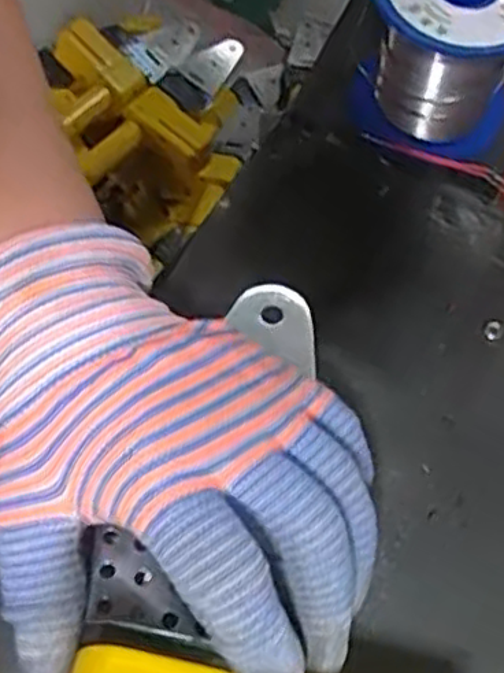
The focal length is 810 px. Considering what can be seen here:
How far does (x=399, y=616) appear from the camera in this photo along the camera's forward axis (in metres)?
0.261

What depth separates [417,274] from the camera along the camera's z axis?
317 mm

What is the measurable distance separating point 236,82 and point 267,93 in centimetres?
6.3

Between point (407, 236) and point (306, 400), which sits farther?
point (407, 236)

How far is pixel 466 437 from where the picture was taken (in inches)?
11.36

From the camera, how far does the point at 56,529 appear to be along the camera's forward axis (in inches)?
9.03

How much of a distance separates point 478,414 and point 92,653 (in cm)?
15.9

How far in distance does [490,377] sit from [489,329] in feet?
0.065

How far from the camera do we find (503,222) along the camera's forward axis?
33.1cm

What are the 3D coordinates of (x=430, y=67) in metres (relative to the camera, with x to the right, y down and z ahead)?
(0.069, -0.101, 0.314)

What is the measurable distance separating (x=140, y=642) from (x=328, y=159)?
0.698 feet

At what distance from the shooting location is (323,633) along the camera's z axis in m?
0.221

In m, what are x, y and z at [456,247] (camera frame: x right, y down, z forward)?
(0.083, -0.035, 0.325)

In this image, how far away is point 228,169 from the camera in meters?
1.152

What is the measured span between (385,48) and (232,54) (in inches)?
34.47

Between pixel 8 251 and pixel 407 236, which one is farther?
pixel 407 236

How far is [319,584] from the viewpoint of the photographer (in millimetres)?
217

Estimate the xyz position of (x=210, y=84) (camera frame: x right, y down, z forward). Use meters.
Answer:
(-0.055, -0.346, 1.157)

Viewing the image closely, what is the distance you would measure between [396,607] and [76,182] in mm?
185

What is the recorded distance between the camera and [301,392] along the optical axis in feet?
0.817
